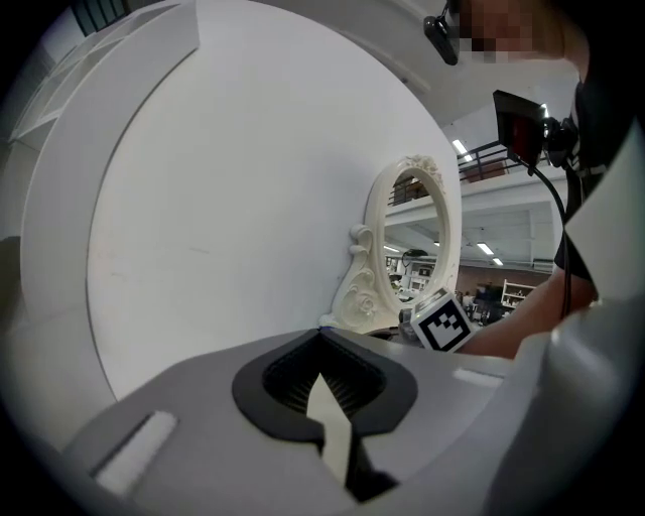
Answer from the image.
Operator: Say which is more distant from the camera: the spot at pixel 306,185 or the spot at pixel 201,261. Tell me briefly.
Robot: the spot at pixel 306,185
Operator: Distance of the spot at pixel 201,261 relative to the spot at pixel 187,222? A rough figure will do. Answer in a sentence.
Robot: It comes to 0.11 m.
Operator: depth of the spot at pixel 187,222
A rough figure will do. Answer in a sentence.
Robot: I'd say 0.32 m.
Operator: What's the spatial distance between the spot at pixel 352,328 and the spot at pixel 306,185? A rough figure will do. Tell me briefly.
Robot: Close to 0.45 m.
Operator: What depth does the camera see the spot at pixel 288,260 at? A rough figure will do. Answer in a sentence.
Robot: That's 0.41 m.
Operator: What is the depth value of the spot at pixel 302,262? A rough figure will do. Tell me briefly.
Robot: Looks like 0.43 m.
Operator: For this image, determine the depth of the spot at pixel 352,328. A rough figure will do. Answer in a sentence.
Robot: The camera is 0.44 m from the spot at pixel 352,328.
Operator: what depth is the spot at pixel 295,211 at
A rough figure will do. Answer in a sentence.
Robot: It's roughly 0.41 m from the lens.
